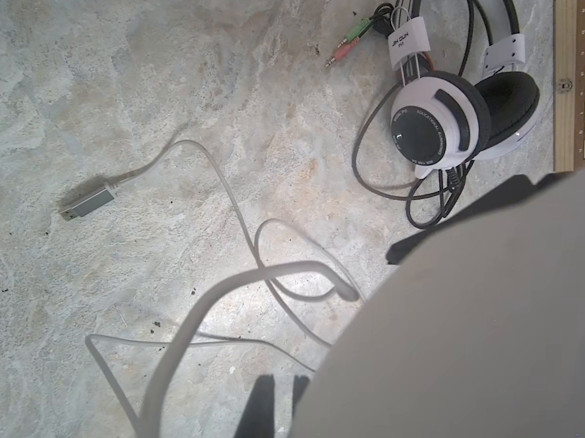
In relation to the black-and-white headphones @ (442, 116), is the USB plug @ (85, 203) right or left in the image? left
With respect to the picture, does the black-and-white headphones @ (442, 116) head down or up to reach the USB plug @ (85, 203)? down
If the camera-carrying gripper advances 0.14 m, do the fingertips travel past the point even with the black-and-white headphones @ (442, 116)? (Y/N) N
